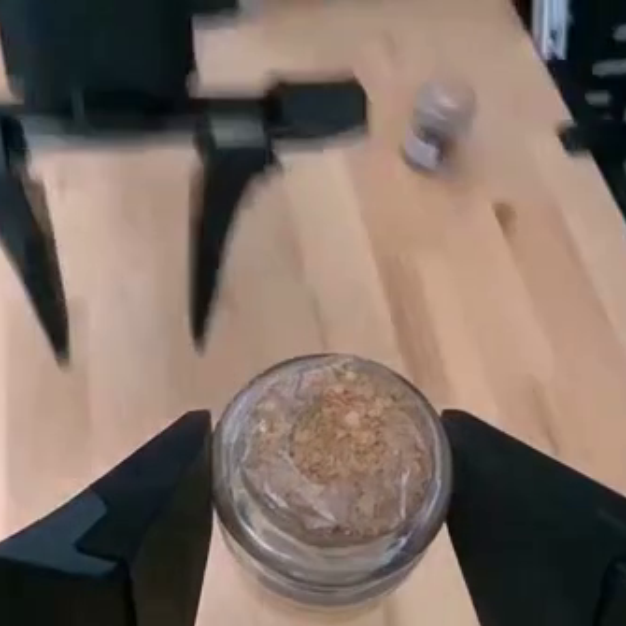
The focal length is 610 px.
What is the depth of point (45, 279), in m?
0.220
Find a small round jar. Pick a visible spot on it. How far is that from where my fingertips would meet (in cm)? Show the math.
Where the fingertips would meet: at (324, 448), depth ≈ 11.0 cm
Small round jar: at (331, 451), depth ≈ 9.4 cm
Ahead = object depth - fingertip depth = 9.4 - 11.0 = -1.6 cm
Right of the fingertips ≈ 0.0 cm
Down from the fingertips ≈ -0.2 cm
Straight-line distance = √(ahead² + right² + down²) = √((-1.6)² + 0.0² + (-0.2)²) = 1.6 cm
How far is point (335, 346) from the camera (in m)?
0.372
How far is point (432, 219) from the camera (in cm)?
41.8
